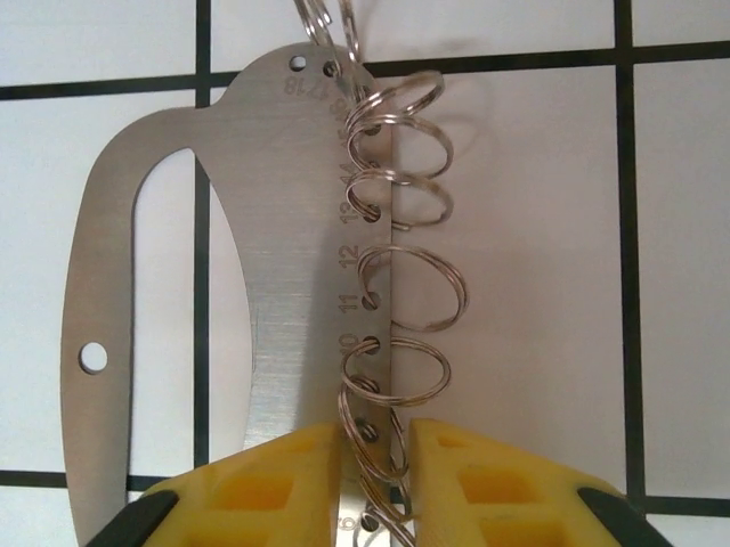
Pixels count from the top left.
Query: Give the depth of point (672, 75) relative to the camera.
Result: 10.0 cm.
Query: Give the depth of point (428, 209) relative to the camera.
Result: 10.5 cm.
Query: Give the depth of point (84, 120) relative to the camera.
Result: 11.5 cm.
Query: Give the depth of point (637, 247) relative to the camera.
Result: 10.0 cm.
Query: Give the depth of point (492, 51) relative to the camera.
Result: 10.4 cm.
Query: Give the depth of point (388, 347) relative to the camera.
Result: 10.4 cm.
